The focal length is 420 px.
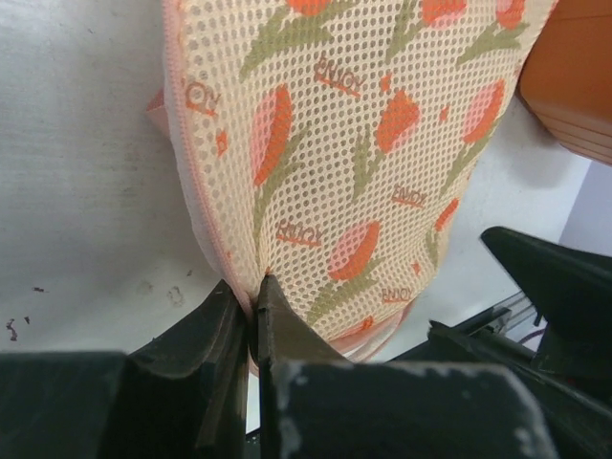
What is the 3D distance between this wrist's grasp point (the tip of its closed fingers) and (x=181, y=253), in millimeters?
41

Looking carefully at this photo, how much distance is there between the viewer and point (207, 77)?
0.092 metres

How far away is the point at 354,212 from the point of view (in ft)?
0.520

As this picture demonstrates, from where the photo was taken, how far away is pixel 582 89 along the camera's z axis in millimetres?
310

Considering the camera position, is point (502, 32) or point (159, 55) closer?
point (159, 55)

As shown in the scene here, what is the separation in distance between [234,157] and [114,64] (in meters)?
0.058

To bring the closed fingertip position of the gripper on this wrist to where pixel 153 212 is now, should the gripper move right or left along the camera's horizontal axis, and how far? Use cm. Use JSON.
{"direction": "left", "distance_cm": 3.9}

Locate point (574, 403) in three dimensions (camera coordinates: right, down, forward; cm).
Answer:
(11.6, 7.5, 18.8)

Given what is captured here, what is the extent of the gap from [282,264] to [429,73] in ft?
0.295

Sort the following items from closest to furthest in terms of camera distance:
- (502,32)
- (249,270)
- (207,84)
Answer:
(207,84)
(249,270)
(502,32)

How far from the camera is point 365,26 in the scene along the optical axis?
127 mm

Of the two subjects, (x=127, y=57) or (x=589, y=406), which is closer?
(x=127, y=57)

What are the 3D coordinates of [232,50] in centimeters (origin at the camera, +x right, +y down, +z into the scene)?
(-1.7, -4.2, 9.5)

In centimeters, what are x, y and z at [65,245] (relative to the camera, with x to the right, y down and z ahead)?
(-8.2, 0.5, 13.4)

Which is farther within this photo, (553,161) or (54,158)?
(553,161)

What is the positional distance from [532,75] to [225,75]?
1.056ft

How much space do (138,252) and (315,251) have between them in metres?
0.068

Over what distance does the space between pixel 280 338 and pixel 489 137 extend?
0.163 m

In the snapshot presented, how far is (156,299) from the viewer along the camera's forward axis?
0.553ft

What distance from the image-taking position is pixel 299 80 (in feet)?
0.393

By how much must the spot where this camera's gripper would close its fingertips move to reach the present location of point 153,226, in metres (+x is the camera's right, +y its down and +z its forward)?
(-0.040, -0.020, 0.008)

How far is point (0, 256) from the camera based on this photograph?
4.72 inches

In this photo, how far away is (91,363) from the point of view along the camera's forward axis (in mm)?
31

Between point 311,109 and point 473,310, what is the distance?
17.23 inches

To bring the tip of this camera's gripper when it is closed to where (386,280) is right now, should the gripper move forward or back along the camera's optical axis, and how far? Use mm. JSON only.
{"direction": "forward", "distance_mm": 35}

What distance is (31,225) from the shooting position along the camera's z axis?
12.4 cm

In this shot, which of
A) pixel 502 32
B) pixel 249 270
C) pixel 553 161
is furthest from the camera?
pixel 553 161
